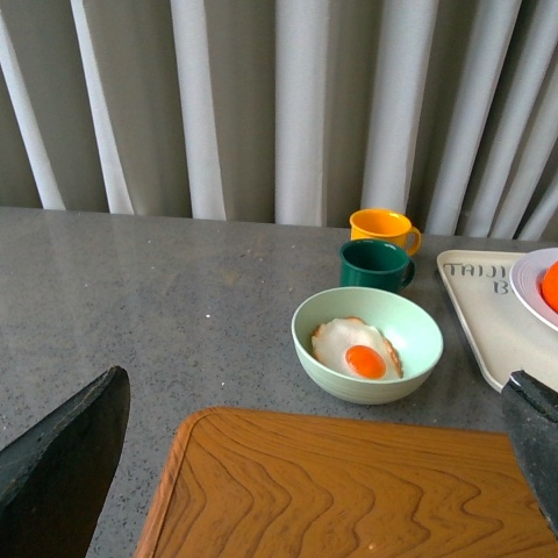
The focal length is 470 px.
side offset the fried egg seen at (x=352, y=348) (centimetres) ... right: 6.6
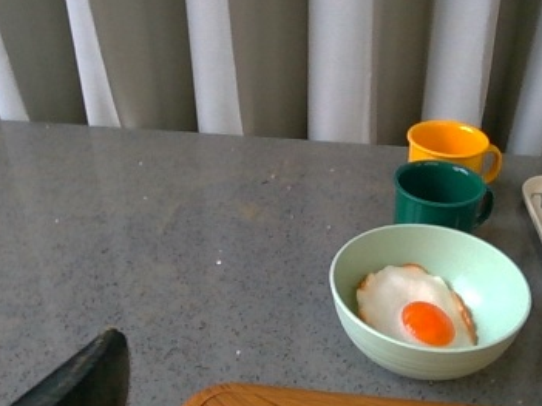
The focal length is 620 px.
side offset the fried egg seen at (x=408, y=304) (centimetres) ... right: 6.3
